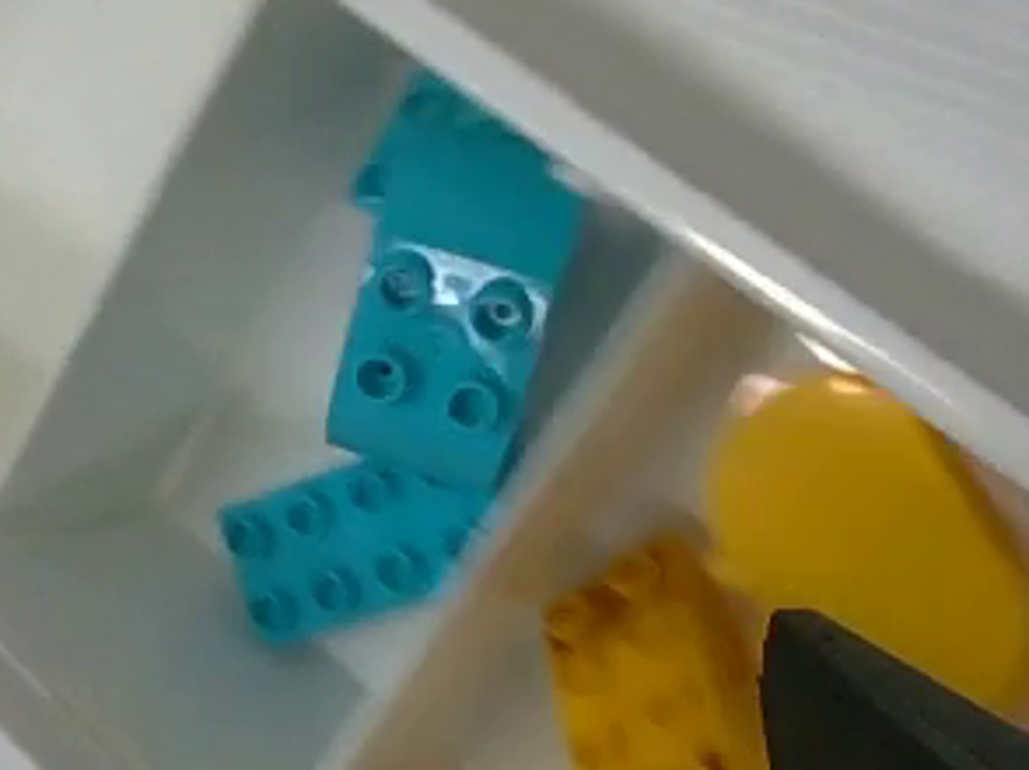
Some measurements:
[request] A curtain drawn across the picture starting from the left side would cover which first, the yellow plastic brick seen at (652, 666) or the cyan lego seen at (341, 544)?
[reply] The cyan lego
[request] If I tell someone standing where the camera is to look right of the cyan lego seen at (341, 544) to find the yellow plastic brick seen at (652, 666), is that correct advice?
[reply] Yes
